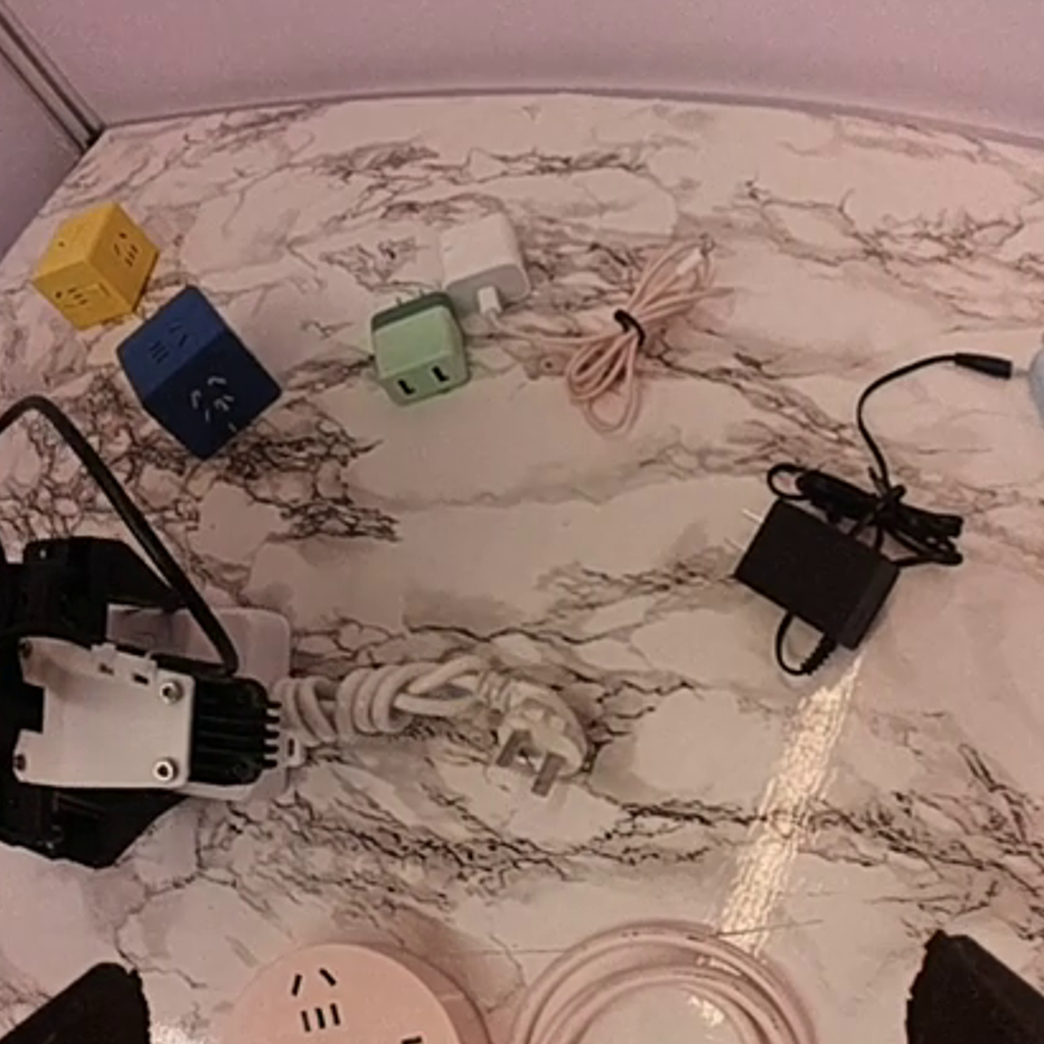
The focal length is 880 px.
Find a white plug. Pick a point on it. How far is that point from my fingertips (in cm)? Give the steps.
Where the fingertips would meet: at (519, 1023), depth ≈ 9.4 cm
White plug: at (483, 267), depth ≈ 41.7 cm
Ahead = object depth - fingertip depth = 41.7 - 9.4 = 32.3 cm
Right of the fingertips ≈ -1.4 cm
Down from the fingertips ≈ -20.6 cm
Distance = √(ahead² + right² + down²) = √(32.3² + (-1.4)² + (-20.6)²) = 38.3 cm
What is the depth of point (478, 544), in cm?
38.2
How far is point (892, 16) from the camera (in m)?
0.379
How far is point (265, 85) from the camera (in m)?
0.630
